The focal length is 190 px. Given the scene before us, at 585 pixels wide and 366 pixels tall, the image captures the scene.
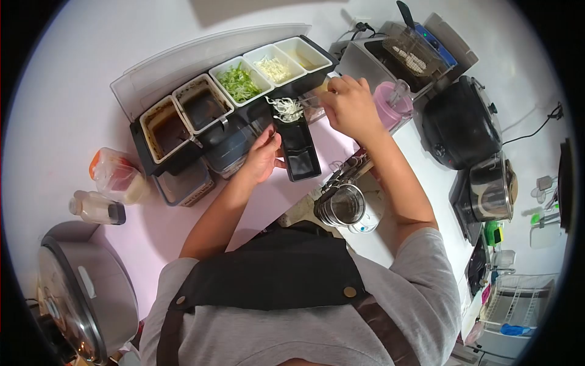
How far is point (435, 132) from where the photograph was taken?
49.7 centimetres

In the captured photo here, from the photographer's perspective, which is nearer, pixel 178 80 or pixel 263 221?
pixel 178 80

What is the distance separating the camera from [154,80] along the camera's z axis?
0.248m

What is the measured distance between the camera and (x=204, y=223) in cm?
32.0

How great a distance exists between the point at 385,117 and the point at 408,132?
27.5cm

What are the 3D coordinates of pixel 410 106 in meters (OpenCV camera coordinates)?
(0.348, -0.221, 0.407)

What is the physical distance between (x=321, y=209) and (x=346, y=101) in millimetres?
441

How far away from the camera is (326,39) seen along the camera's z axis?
19.91 inches

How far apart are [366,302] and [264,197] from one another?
37.0 centimetres

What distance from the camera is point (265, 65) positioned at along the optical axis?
0.381 metres

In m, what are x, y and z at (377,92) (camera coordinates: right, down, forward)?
(0.228, -0.231, 0.388)

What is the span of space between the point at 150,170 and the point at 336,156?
479 mm

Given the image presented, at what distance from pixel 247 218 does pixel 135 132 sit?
0.343 metres

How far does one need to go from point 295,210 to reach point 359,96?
3.748 feet

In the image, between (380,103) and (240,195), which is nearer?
(240,195)

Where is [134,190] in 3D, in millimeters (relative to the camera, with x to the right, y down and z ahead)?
(-370, 14, 338)

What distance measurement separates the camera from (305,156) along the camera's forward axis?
0.379 metres

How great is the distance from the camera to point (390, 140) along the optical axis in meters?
0.261

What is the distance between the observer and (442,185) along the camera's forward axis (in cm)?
55.6

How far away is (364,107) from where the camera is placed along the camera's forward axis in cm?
24.9
